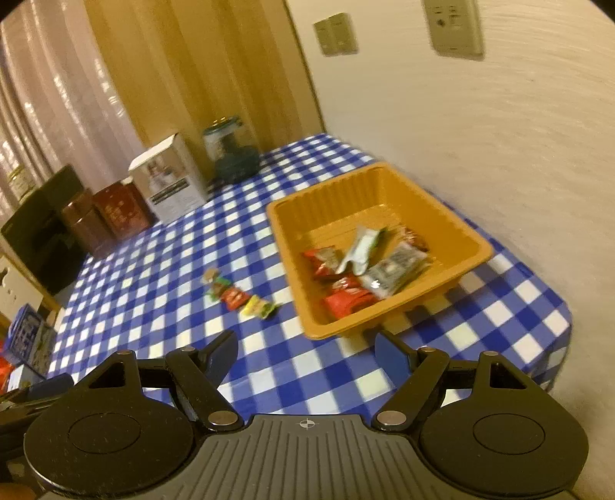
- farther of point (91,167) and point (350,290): Point (91,167).
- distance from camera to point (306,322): 27 cm.
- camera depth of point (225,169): 69 cm.
